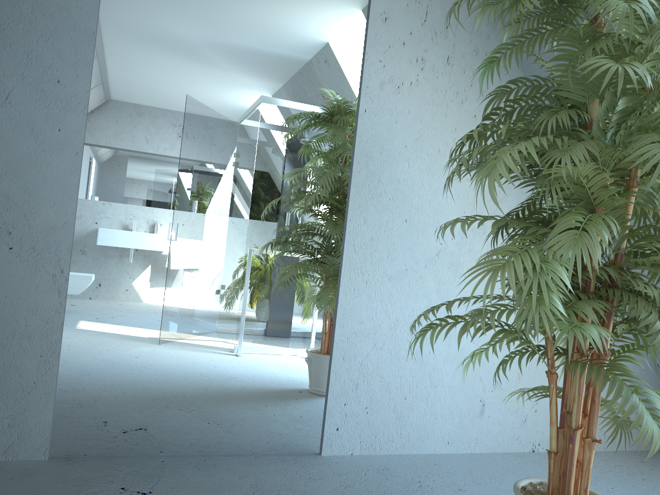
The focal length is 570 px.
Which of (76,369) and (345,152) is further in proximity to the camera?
(345,152)

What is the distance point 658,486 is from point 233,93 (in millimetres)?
2568

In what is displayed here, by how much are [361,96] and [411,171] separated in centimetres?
41

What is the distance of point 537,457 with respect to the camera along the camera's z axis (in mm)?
2816

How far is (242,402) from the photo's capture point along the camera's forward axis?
7.93 feet

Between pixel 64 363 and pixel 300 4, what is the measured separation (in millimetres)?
1752

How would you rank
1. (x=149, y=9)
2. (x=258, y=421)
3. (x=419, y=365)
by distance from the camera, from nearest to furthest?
(x=149, y=9) → (x=258, y=421) → (x=419, y=365)

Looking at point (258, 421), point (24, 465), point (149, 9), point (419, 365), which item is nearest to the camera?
point (24, 465)

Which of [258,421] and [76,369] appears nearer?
[76,369]

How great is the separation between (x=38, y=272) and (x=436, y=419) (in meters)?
1.84

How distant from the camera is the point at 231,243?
93.8 inches

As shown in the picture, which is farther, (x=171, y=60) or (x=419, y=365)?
(x=419, y=365)

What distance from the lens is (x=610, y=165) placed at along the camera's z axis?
5.13 feet

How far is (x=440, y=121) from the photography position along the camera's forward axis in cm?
267

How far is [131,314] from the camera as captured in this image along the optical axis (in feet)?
7.41

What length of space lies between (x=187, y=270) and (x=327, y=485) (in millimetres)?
1009

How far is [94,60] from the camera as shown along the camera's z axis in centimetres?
219

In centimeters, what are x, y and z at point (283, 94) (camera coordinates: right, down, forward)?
(-20, -65, 244)

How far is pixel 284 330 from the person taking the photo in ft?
8.10

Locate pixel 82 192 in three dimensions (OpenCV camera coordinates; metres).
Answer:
(-0.95, -0.21, 2.19)

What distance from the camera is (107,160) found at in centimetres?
221

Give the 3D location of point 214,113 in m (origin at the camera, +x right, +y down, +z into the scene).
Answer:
(-0.47, -0.55, 2.34)

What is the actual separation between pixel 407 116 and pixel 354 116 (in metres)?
0.25
